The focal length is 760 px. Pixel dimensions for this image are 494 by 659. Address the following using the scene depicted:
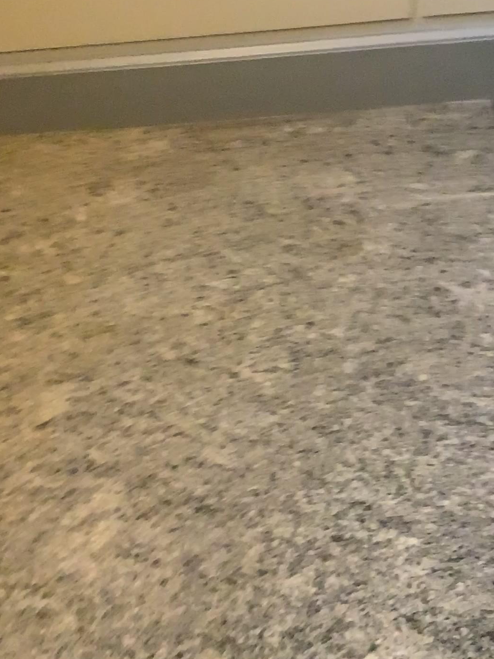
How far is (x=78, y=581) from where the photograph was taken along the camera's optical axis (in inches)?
62.2

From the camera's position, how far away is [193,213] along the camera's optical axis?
267 cm

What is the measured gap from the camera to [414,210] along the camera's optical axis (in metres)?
2.54

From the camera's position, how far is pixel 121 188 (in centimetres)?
286

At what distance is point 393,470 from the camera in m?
1.71

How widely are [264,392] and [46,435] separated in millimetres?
550

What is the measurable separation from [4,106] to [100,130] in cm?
42

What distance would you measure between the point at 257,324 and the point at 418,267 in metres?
0.53

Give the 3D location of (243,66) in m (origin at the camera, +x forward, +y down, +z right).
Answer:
(3.11, -1.08, -0.02)

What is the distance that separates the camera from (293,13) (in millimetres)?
2996

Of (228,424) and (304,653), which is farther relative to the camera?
(228,424)

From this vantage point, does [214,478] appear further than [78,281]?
No

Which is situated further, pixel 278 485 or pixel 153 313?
pixel 153 313

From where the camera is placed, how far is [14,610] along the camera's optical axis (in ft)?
5.07

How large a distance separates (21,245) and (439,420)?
155cm

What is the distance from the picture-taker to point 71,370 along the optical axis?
209cm

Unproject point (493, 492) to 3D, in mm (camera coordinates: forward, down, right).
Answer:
(1630, 344, 522)

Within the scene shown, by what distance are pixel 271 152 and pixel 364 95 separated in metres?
0.51

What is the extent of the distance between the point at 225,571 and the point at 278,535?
0.13 metres

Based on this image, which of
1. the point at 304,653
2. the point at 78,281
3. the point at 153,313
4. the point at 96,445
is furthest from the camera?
the point at 78,281

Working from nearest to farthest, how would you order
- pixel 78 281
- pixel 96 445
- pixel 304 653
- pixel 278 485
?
pixel 304 653 → pixel 278 485 → pixel 96 445 → pixel 78 281

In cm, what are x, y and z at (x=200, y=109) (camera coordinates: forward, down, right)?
(322, -93, -20)

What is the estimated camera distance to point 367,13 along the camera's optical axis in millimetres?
2980
